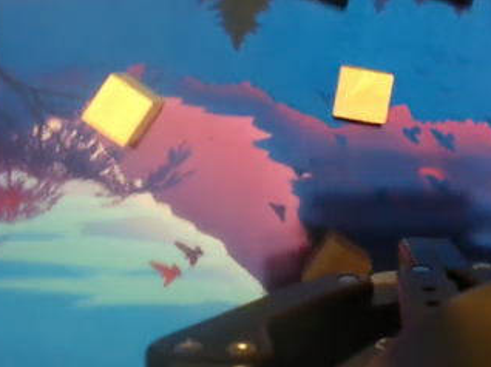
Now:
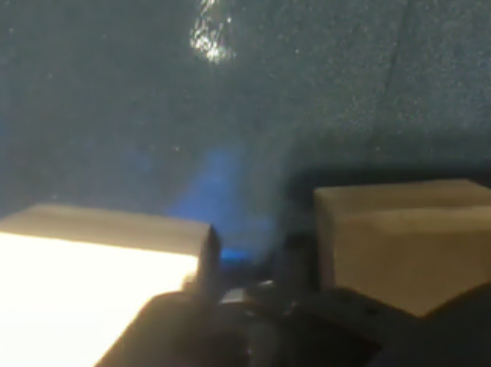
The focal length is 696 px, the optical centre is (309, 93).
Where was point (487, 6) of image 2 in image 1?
out of view
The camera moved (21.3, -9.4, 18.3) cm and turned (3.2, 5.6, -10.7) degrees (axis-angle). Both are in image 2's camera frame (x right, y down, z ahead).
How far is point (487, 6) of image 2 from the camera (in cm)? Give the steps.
Match in image 1: out of view, so can't triangulate
Depth ≈ 26.6 cm
